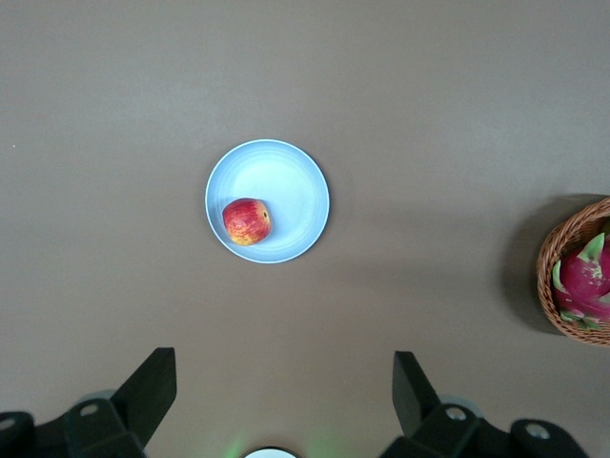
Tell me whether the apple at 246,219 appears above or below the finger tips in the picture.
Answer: In the picture, the apple at 246,219 is above the finger tips.
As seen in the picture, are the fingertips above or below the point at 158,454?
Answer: The fingertips appear above the point at 158,454 in the picture.
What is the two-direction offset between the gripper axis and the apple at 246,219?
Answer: The alignment correction needed for the apple at 246,219 in the tool frame is 8.2 cm to the left and 4.8 cm up.
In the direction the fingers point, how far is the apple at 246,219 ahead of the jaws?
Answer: Depth-wise, along the approach, the apple at 246,219 lies in front of the fingers by 39.3 cm.
